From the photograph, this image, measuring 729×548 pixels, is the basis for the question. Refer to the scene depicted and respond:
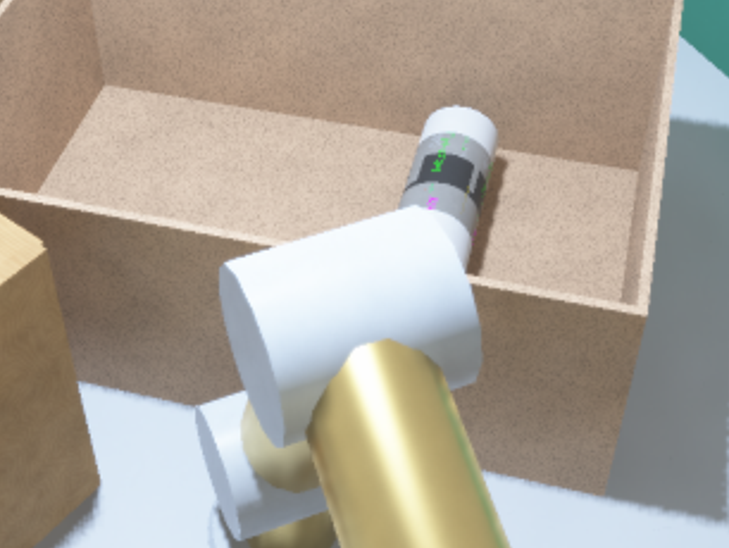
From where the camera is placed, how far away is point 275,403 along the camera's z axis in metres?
0.622

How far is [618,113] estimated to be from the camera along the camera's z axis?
1259 mm

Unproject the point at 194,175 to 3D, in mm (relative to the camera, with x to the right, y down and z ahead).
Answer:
(-175, -102, 1298)

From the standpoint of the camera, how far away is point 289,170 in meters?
1.304

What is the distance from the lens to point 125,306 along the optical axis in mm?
1025

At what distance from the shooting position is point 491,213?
126.4 centimetres

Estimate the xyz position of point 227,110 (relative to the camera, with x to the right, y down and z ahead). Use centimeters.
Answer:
(-14.9, -17.7, 136.9)

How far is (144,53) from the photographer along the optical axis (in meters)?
1.351

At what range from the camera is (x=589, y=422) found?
3.232 ft

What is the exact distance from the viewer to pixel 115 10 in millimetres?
1316

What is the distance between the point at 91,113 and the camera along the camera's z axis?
4.479 feet

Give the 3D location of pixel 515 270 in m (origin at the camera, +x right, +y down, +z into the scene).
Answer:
(0.142, -0.004, 1.212)
